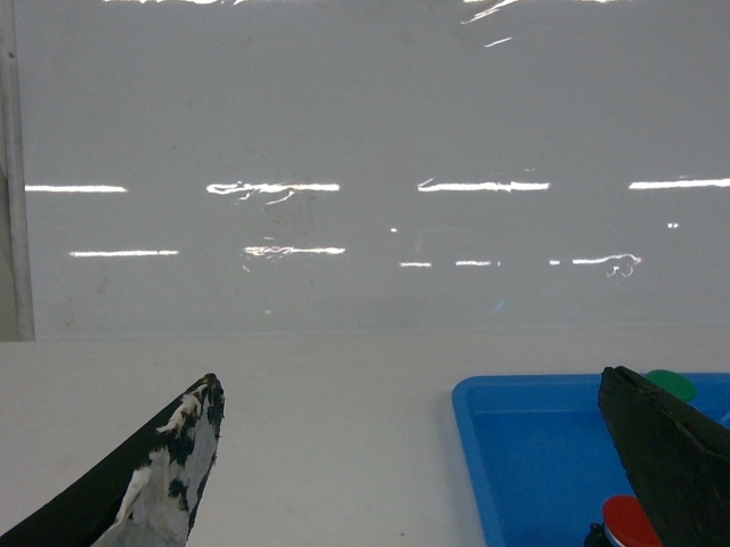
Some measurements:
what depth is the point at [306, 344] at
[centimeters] I'd estimate 57.4 cm.
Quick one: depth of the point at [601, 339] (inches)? The point at [601, 339] sits about 22.8 in away.
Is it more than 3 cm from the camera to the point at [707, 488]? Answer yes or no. Yes.
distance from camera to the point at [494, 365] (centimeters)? It's roughly 52.9 cm from the lens.
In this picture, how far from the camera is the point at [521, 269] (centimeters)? The point at [521, 269] sits about 60.8 cm away.
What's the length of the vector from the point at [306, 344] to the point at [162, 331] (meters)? Approximately 0.192 m.
